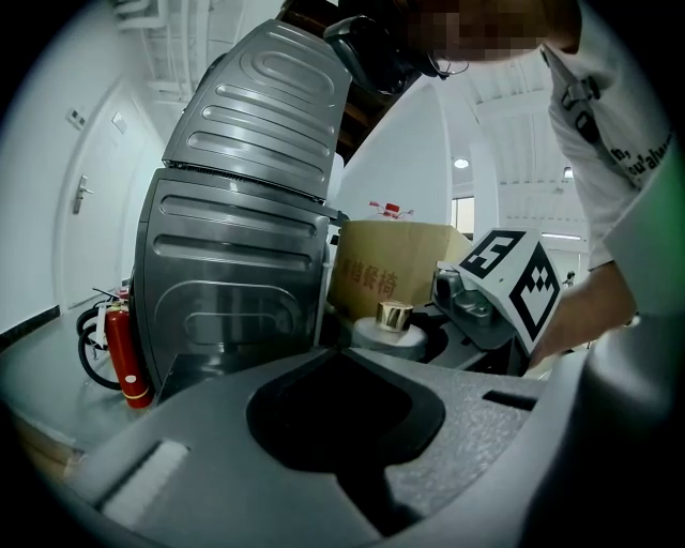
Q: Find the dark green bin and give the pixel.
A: There isn't a dark green bin in this view.
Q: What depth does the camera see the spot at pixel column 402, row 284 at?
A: 50.9 cm
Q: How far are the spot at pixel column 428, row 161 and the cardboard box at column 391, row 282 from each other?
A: 106.6 cm
